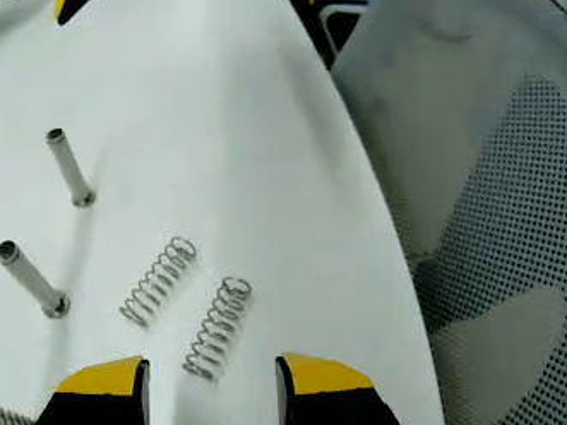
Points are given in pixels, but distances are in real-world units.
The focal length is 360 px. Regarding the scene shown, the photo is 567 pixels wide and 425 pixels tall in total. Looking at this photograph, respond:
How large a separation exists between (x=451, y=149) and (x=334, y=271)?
0.422 feet

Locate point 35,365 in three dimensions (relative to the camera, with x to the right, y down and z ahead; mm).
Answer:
(-125, 85, 146)

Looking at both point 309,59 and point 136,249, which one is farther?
point 309,59

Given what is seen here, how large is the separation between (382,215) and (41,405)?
0.748ft

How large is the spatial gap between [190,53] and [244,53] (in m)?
0.056

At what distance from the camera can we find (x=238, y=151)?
258 millimetres

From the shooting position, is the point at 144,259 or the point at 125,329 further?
the point at 144,259

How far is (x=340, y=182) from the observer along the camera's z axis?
0.809 ft

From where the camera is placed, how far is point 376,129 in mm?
301

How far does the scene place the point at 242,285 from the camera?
193 mm

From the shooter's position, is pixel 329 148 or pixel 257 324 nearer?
pixel 257 324

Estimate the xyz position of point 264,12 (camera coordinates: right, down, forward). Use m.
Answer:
(-0.015, -0.263, 0.430)

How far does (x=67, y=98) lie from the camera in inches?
11.45

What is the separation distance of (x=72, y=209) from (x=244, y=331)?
139mm

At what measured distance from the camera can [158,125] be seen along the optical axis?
0.886ft

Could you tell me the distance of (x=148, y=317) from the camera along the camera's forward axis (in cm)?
17.5

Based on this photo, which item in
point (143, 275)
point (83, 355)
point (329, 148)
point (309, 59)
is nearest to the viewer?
point (83, 355)

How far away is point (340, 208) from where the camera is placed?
0.762 feet

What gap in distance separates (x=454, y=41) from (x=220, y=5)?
34.3cm

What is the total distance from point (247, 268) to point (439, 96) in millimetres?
190

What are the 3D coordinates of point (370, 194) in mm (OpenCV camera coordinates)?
(60, -11, 242)

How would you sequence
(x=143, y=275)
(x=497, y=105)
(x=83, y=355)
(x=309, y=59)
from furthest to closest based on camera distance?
1. (x=309, y=59)
2. (x=497, y=105)
3. (x=143, y=275)
4. (x=83, y=355)

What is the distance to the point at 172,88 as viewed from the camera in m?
0.305
